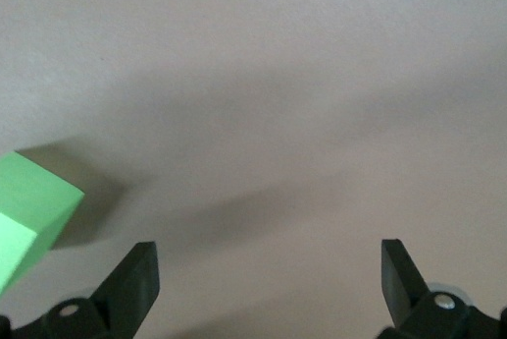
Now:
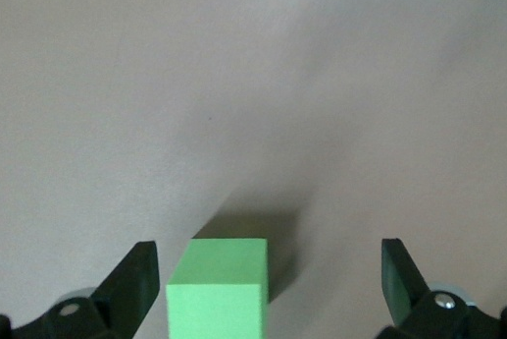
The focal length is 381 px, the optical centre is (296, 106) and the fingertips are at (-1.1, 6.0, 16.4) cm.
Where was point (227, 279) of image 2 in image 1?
[12, 211]
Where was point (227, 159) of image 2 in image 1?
[92, 103]
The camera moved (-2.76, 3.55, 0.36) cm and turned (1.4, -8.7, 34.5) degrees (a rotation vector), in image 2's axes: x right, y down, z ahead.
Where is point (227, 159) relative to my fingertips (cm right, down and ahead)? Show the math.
Match in image 1: (92, 103)
Lens distortion: small
With the camera's turn undone = (92, 103) rotated by (-1.4, 8.7, -34.5) degrees = (192, 205)
Shift in y = 205 - 159 = 46 px
Pixels from centre = 205 - 106 = 99 px
Depth = (focal length × move down - pixels from centre × move ahead) / shift = (381 × 3.55 - 99 × 0.36) / 46 = (1352.55 - 35.64) / 46 = 1316.91 / 46 = 28.6 cm
Right of the camera = (x - centre x) × depth / focal length = (227 - 296) × 28.6 / 381 = -5.2 cm
Down from the camera = (y - centre y) × depth / focal length = (159 - 106) × 28.6 / 381 = 4.0 cm
Offset = (right, down, depth) - fingertips = (-5.2, 4.0, 28.6) - (-1.1, 6.0, 16.4) = (-4.1, -2.0, 12.2) cm
Would closing now pinch that exact spot? no
